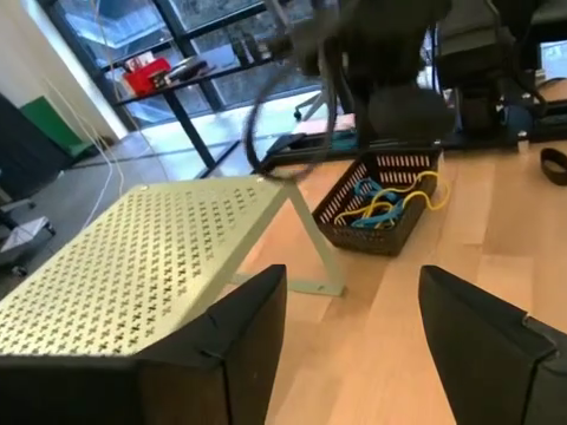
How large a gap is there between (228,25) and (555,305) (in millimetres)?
3779

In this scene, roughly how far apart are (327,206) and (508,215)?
202 millimetres

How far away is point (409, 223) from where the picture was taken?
0.414 metres

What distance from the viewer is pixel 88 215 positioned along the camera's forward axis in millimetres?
3336

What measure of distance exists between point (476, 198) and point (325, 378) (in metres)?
0.269

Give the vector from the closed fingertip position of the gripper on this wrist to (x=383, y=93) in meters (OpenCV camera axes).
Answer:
(0.058, -0.112, 0.183)

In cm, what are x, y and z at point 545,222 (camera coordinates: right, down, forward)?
(26.6, 1.0, 36.4)

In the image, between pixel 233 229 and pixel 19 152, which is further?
pixel 19 152

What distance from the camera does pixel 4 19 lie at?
13.388 feet

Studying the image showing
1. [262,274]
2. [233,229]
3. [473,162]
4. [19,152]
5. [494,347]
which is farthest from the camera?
[19,152]

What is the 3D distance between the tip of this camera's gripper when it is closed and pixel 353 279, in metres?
0.318

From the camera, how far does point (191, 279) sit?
10.49 inches

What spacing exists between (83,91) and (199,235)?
506.4cm

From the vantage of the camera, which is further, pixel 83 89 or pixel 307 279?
pixel 83 89

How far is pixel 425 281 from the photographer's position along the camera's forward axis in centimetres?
9.7

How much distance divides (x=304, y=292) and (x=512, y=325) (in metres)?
0.373

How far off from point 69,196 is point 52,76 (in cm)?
145.6

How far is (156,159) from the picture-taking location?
3.831 metres

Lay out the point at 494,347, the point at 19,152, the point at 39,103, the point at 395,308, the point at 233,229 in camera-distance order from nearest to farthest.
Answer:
1. the point at 494,347
2. the point at 233,229
3. the point at 395,308
4. the point at 19,152
5. the point at 39,103

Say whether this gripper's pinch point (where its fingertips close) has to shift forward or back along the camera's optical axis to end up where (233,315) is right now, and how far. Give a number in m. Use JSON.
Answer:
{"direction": "back", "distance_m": 0.034}

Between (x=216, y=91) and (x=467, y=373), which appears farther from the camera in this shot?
(x=216, y=91)

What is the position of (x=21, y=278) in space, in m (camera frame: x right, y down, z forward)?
(-1.851, 0.468, 2.862)

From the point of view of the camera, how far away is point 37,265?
293.5cm

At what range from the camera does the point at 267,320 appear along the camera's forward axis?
8.2 centimetres

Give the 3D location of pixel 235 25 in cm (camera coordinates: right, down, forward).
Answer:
(-42.6, -169.7, 351.8)

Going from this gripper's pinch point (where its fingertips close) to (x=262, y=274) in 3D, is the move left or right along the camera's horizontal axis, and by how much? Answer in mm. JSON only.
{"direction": "left", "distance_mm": 25}

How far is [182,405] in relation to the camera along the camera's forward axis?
0.148 ft
